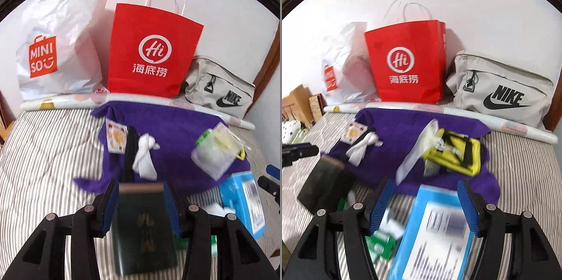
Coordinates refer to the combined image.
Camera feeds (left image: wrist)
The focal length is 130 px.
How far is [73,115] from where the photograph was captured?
30.1 cm

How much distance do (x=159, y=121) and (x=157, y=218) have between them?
0.238m

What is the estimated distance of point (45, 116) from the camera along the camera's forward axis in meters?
0.280

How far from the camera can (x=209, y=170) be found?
0.233 metres

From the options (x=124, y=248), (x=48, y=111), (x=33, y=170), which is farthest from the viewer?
(x=48, y=111)

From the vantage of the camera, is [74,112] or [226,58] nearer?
[74,112]

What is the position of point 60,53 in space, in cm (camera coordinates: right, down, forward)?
(-16.8, -19.0, 19.9)

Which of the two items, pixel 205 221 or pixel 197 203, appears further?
pixel 197 203

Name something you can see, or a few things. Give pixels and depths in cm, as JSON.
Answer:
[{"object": "striped bed", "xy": [42, 155], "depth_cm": 22.0}, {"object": "patterned packet", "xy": [116, 139], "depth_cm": 23.9}, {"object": "red bag", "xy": [154, 51], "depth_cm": 28.6}, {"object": "black strap", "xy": [130, 155], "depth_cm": 24.4}, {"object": "white bag", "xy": [56, 56], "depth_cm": 20.2}, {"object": "dark green booklet", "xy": [143, 232], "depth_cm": 12.5}]

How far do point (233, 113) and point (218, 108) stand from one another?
0.270 ft

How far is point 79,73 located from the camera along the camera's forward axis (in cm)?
26.5

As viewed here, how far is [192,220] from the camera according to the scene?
0.066m

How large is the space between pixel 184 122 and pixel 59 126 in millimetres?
321

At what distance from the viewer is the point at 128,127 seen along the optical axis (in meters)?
0.289

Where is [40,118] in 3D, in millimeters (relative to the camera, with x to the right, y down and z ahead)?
(-263, -63, 273)

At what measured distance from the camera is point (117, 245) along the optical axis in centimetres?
11.2

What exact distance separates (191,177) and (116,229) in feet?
0.600

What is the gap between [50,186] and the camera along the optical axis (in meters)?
0.187
